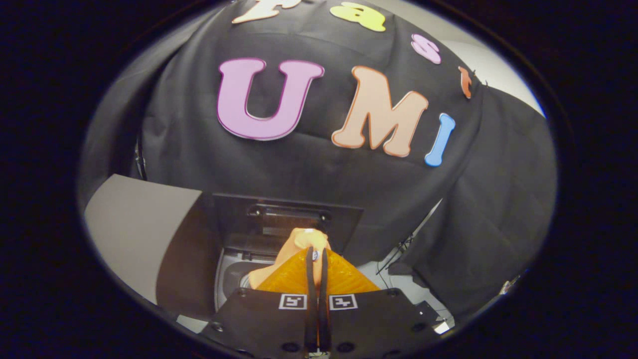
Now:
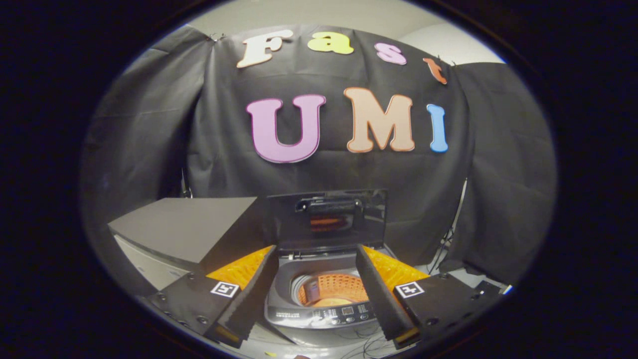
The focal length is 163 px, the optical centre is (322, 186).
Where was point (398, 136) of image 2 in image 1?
[396, 139]
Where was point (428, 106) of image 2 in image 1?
[442, 116]
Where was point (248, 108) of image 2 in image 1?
[221, 67]
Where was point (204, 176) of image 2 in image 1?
[157, 143]
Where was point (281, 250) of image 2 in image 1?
[229, 247]
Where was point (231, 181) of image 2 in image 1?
[185, 151]
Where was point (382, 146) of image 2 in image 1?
[373, 145]
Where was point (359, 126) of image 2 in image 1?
[355, 116]
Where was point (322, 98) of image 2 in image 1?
[319, 70]
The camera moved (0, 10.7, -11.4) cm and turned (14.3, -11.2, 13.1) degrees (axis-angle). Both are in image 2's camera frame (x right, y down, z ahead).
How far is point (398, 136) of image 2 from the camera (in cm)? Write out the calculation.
Same point in image 1: (396, 139)
Lens distortion: too large to triangulate
Depth by eye ~ 60.0 cm
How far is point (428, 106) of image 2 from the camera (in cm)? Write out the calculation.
Same point in image 1: (442, 116)
Lens distortion: too large to triangulate
Depth by eye ~ 59.4 cm
